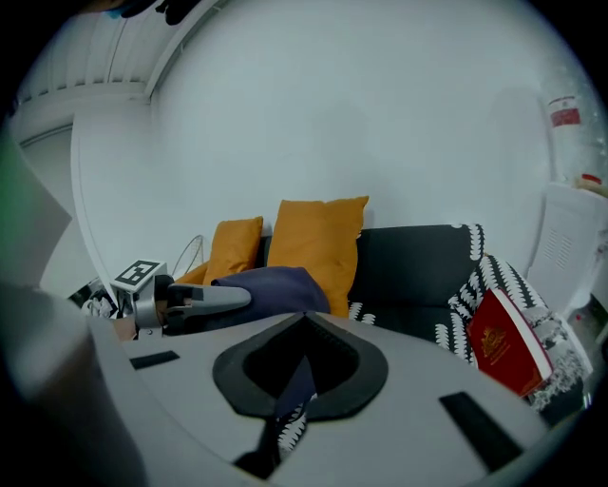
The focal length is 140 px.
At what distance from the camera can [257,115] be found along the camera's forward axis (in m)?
0.567

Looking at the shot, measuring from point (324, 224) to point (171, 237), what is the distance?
2222 mm

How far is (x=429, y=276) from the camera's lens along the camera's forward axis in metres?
0.425

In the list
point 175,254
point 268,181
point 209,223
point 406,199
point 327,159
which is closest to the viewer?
point 406,199

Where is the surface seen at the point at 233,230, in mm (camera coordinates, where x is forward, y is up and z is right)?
(731, 57, -391)

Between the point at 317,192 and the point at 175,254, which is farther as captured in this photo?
the point at 175,254

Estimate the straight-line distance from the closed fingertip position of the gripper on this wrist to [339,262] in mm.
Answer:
333

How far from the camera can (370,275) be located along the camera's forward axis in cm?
53.0

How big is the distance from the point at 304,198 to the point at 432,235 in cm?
54.6

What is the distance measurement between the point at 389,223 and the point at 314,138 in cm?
46.2

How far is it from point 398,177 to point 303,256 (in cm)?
45.5

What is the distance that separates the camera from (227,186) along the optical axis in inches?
31.89

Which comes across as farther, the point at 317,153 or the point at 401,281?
the point at 317,153

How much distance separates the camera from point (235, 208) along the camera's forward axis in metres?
0.847

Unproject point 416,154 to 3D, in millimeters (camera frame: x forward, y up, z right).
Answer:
(392, 311, 400)

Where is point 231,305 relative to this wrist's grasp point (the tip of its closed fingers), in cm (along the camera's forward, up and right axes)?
(6.1, -3.2, -9.0)

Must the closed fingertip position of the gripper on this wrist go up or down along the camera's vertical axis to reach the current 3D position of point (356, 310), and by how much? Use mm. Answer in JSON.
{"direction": "down", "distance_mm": 233}

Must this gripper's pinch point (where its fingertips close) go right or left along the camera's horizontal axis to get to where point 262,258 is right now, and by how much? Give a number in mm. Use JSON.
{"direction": "left", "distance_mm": 222}

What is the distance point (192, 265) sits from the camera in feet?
3.563

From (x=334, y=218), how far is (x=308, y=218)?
0.102 metres

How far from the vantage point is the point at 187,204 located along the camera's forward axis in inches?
44.06

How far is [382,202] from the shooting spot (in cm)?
51.0

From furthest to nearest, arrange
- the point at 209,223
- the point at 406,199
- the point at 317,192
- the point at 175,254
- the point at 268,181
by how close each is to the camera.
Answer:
1. the point at 175,254
2. the point at 209,223
3. the point at 268,181
4. the point at 317,192
5. the point at 406,199

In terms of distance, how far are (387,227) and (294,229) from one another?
1.196ft

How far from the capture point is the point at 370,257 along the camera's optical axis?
526mm

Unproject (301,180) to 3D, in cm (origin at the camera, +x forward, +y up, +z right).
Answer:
(61.1, 27.1, -1.6)
